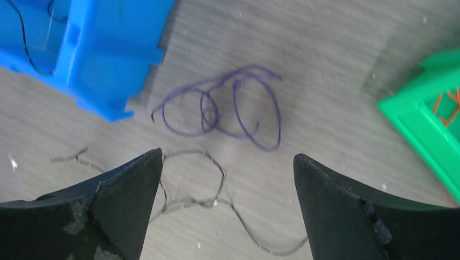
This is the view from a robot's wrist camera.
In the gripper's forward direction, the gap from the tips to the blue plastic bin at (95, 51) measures 5.9 cm.
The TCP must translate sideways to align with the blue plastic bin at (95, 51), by 8.9 cm to the left.
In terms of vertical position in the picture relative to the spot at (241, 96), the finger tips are further down.
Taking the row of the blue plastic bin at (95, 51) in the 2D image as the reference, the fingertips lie below it.
